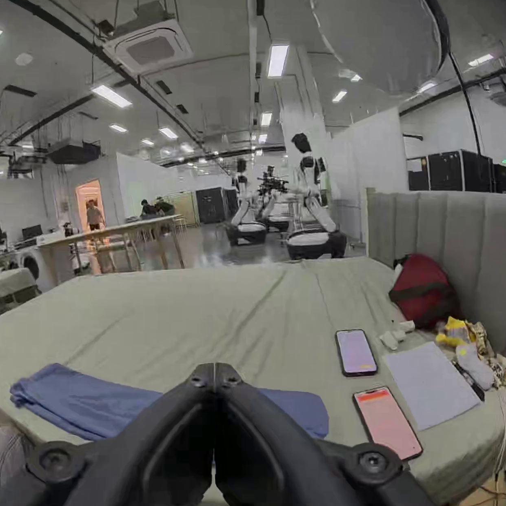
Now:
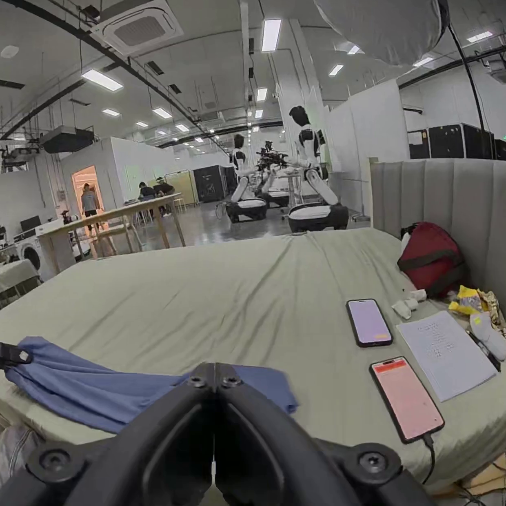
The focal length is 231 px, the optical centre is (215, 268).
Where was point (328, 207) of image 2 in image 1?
[326, 234]
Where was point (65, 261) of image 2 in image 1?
[64, 273]
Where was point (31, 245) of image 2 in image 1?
[31, 254]
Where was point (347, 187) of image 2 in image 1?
[346, 214]
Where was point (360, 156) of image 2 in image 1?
[360, 184]
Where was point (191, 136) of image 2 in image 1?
[195, 157]
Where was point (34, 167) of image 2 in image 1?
[39, 176]
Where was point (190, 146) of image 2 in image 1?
[194, 167]
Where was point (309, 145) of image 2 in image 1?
[309, 172]
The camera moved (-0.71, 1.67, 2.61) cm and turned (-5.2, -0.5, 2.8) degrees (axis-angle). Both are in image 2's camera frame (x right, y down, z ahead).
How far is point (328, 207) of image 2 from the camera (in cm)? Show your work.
Same point in image 1: (326, 234)
Lens distortion: too large to triangulate
Depth ~ 237.0 cm
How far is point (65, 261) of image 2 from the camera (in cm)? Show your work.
Same point in image 1: (64, 273)
Lens distortion: too large to triangulate
Depth ~ 276.3 cm
